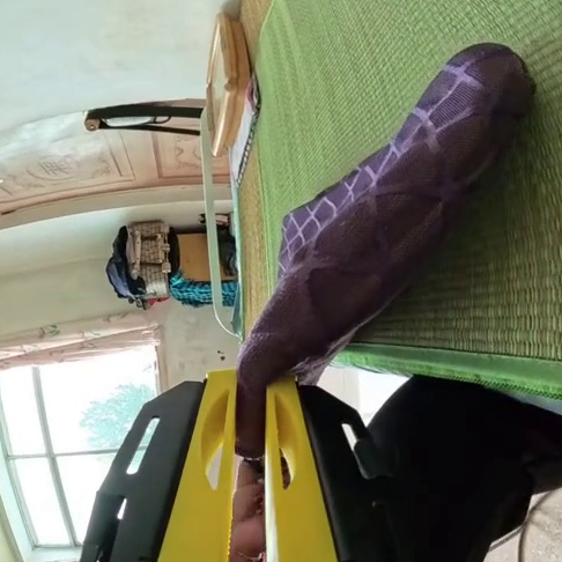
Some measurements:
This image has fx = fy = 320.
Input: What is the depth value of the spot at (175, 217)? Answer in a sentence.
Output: The estimated depth of the spot at (175, 217) from the camera is 3.99 m.
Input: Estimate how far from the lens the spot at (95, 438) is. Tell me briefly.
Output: The spot at (95, 438) is at a depth of 4.53 m.
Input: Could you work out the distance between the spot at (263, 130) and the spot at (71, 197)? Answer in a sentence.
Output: The spot at (263, 130) and the spot at (71, 197) are 3.00 m apart.
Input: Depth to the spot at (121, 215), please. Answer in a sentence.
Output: From where the picture was taken, the spot at (121, 215) is about 3.61 m away.
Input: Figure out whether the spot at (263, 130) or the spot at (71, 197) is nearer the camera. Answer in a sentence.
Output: Between the spot at (263, 130) and the spot at (71, 197), the nearer to the camera turns out to be the spot at (263, 130).
